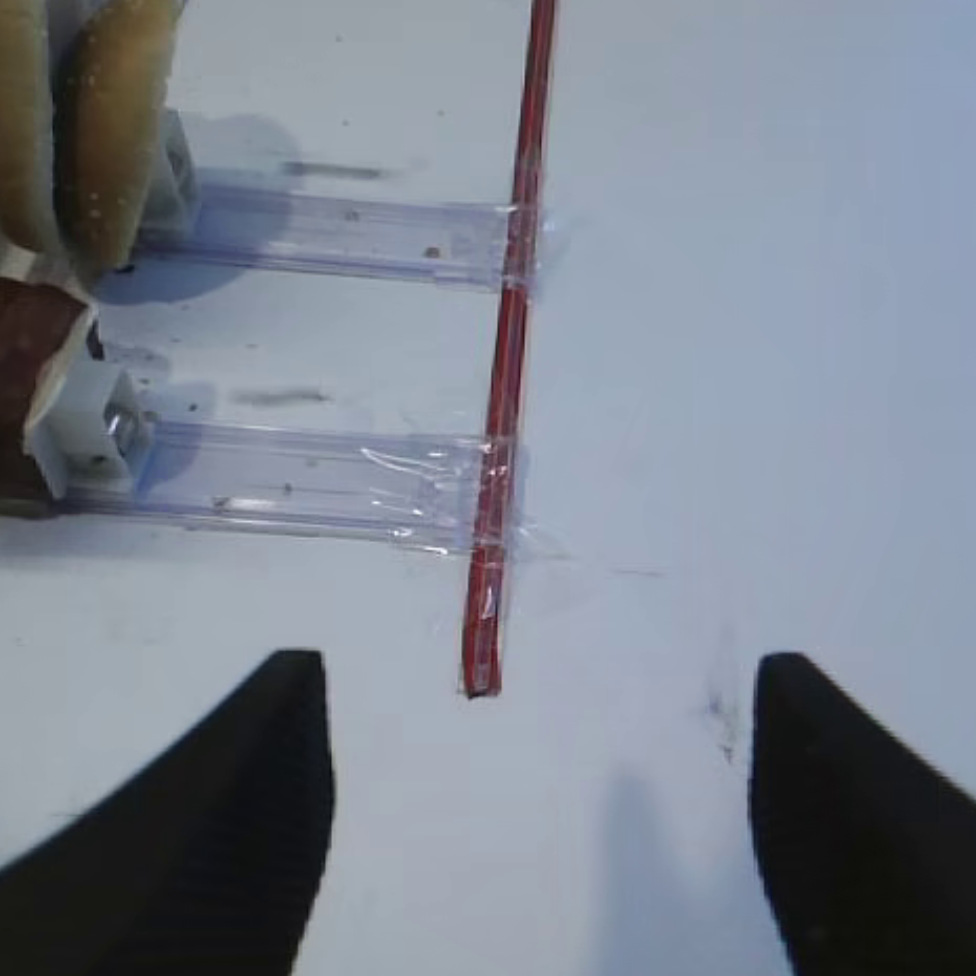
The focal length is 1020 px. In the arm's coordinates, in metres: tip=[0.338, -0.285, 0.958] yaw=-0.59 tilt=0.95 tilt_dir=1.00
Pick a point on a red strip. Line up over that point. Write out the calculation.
Red strip: at (511, 330)
Going straight down, the gripper lands at: (550, 934)
Error right in the picture ≈ -0.014 m
Error up in the picture ≈ 0.197 m
Picture right, in the arm's axes = (cos(yaw), sin(yaw)) = (cos(-0.59), sin(-0.59)) = (0.831, -0.556)
Picture up, in the arm's axes = (-sin(yaw), cos(yaw)) = (0.556, 0.831)
Move = error right × picture right + error up × picture up = -0.014 × (0.831, -0.556) + 0.197 × (0.556, 0.831) = (0.098, 0.171) m
New position = tip + move = (0.338, -0.285) + (0.098, 0.171) = (0.436, -0.114) m
Length of the move = √(0.098² + 0.171²) = 0.197 m
Lined up before moving (within 0.02 m)? 0.197 ≥ 0.02, so no
